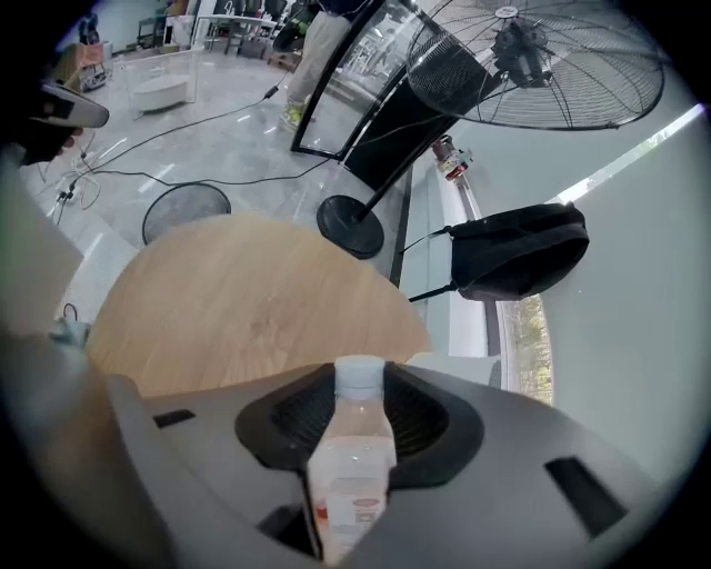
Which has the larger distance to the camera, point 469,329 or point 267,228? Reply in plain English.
Point 469,329 is more distant.
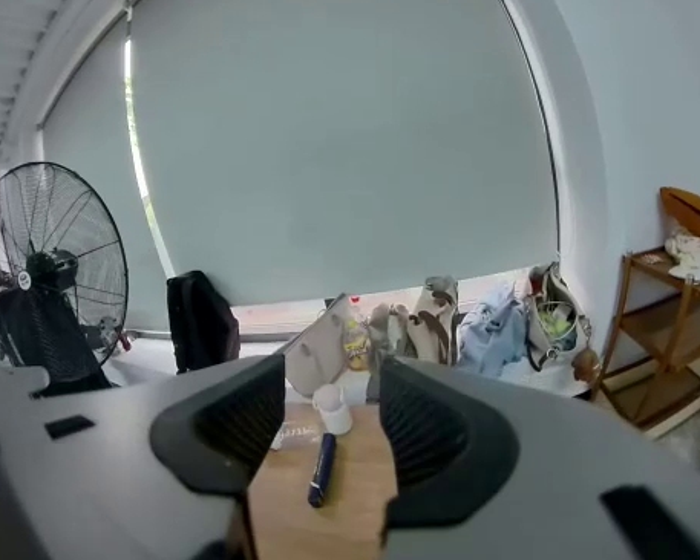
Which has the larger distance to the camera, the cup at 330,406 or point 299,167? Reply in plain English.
Point 299,167 is more distant.
